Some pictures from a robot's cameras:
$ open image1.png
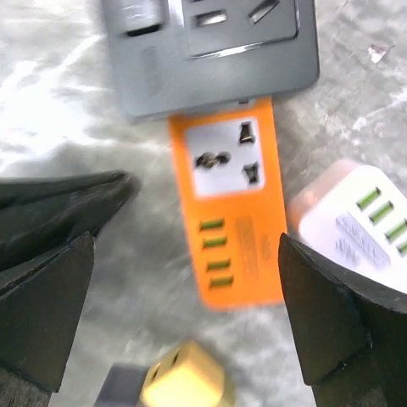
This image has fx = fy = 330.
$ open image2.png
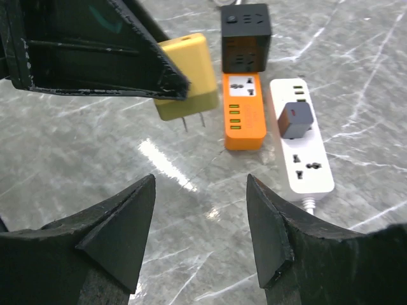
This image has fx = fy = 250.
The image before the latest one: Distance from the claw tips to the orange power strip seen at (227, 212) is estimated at 0.029m.
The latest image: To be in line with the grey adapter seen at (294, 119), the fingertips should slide 0.096m to the right.
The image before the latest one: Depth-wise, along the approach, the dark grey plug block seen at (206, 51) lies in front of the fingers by 0.008m.
